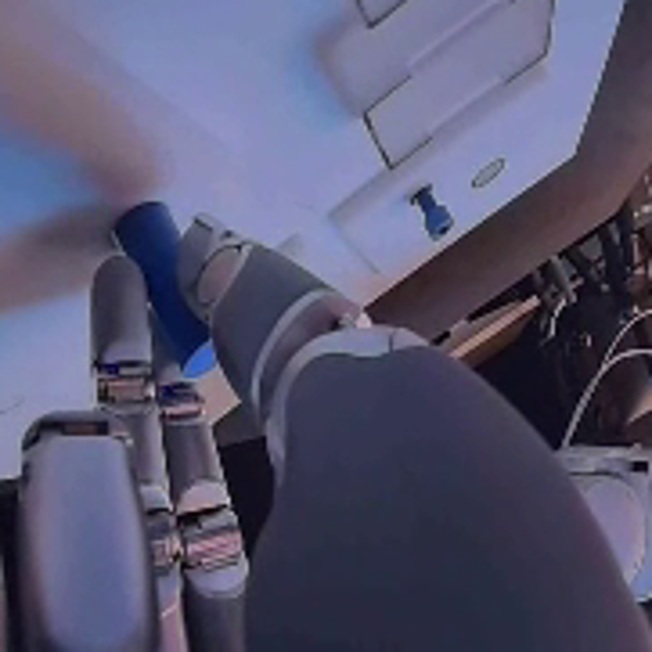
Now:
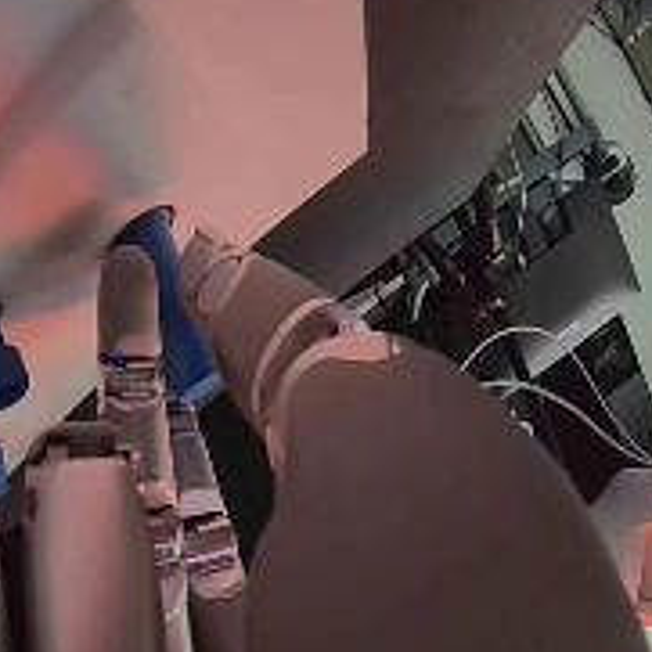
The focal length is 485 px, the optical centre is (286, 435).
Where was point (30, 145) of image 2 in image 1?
[490, 111]
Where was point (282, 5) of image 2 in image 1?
[573, 71]
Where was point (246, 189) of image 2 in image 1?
[520, 165]
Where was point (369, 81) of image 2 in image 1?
[587, 110]
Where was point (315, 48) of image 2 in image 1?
[575, 91]
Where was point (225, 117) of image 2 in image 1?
[535, 120]
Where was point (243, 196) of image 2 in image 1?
[517, 169]
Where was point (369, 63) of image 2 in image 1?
[591, 100]
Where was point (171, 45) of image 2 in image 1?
[537, 82]
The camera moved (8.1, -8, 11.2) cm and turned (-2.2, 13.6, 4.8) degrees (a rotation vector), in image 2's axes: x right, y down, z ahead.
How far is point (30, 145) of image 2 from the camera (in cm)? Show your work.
Match in image 1: (490, 111)
Lens distortion: too large to triangulate
Depth by eye ≈ 7.6 cm
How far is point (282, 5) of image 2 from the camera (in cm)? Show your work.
Match in image 1: (573, 71)
Lens distortion: too large to triangulate
Depth by eye ≈ 9.5 cm
